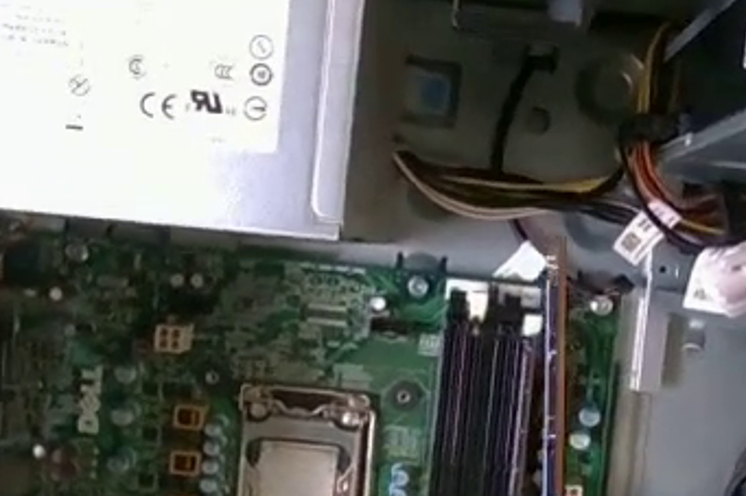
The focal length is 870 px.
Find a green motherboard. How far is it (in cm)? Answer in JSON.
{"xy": [219, 409], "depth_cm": 33.7}
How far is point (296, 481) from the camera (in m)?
0.336
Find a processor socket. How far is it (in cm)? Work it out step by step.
Location: (307, 435)
Endpoints: (241, 469), (367, 476)
Span in pixels = sqrt((367 - 241)^2 + (476 - 469)^2) = 126 px
Real span: about 4.9 cm
Distance from the camera = focal length * real span / span in pixels = 870 * 4.9 / 126 = 33.8 cm
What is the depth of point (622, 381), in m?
0.354
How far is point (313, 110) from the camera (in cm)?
19.2
